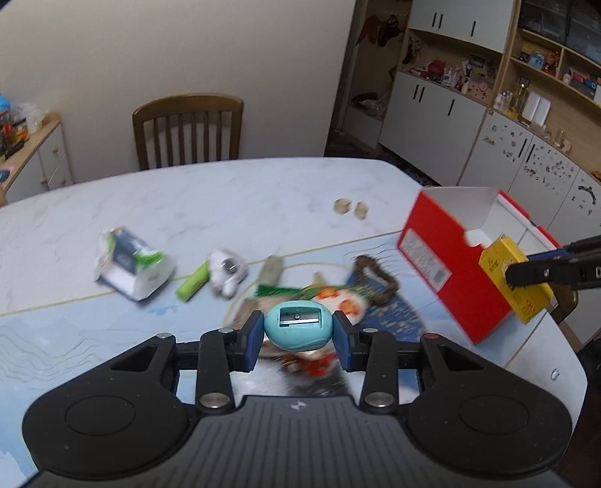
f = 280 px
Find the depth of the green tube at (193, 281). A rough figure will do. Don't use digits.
twelve inches
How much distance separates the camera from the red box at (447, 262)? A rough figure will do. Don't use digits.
fourteen inches
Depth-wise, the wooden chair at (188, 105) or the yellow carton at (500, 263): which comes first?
the yellow carton
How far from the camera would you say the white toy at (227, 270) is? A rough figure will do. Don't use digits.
twelve inches
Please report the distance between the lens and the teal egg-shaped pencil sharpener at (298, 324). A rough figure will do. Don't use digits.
five inches
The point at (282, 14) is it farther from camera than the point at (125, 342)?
yes
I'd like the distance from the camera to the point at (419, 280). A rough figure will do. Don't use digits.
fifteen inches
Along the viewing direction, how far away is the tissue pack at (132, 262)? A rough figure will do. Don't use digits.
eleven inches
